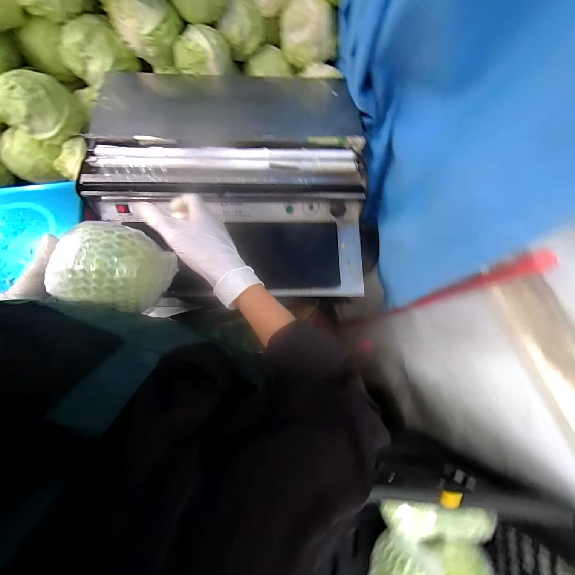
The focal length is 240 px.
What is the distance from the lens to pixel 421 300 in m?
0.49

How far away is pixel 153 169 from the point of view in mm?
417

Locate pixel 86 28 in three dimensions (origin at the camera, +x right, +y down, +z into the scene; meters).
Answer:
(-0.378, -0.488, 0.460)

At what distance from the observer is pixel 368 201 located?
54.7cm

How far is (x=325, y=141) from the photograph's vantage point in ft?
1.43

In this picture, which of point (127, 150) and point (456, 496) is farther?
point (127, 150)

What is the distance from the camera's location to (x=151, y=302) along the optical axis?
31.7 centimetres

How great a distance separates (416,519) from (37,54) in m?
1.10

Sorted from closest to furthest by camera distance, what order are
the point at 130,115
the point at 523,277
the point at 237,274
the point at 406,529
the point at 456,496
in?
1. the point at 237,274
2. the point at 456,496
3. the point at 523,277
4. the point at 406,529
5. the point at 130,115

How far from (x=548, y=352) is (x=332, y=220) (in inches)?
15.31

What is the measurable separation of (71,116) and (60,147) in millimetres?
68

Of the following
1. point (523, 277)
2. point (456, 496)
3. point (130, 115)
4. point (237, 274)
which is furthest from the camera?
point (130, 115)

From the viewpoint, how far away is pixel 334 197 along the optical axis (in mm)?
427

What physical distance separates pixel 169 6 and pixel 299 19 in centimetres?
24.8

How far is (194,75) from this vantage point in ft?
1.62

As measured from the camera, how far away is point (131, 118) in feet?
1.54

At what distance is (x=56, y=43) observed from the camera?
0.47 metres

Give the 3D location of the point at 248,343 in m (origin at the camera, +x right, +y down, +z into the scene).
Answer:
(-0.058, 0.085, 0.370)

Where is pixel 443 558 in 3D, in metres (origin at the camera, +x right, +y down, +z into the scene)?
(0.261, 0.453, 0.409)

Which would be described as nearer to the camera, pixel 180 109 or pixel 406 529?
pixel 406 529

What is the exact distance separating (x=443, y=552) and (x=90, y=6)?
45.22 inches

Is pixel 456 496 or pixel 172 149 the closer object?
pixel 456 496

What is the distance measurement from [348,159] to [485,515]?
63.7 centimetres
